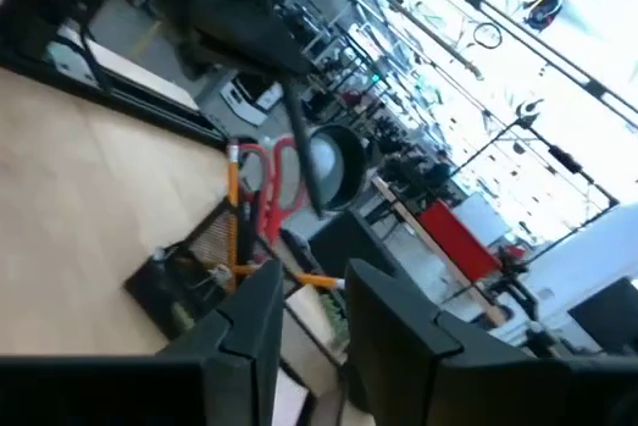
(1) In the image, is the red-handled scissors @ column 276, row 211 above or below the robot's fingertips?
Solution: above
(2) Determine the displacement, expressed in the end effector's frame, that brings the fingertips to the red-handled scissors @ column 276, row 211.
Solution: left: 0.9 cm, down: 7.8 cm, forward: 25.2 cm
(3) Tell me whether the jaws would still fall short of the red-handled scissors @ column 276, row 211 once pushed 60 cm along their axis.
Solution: no
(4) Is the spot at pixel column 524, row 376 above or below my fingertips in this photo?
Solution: below
